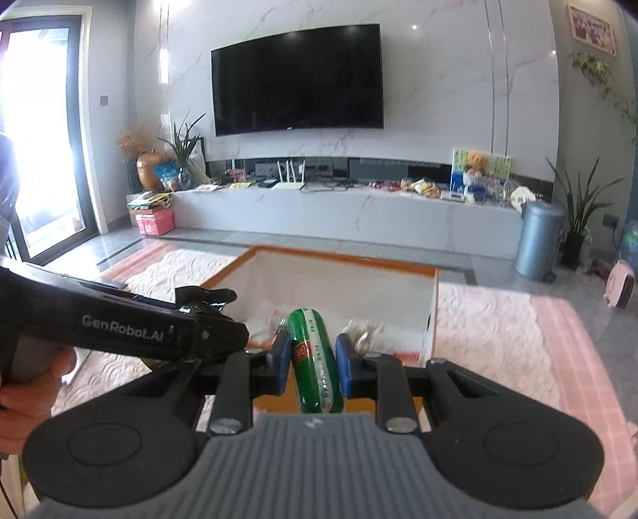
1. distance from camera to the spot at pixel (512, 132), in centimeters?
That's 138.2 cm.
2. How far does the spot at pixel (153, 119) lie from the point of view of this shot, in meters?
The depth is 2.123 m.
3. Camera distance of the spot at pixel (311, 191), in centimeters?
176.7 cm, roughly.
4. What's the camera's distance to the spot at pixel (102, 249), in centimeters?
Its depth is about 198.2 cm.
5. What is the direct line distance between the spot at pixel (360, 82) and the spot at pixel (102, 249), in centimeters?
My estimate is 226.7 cm.
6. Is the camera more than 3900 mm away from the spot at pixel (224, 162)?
nope
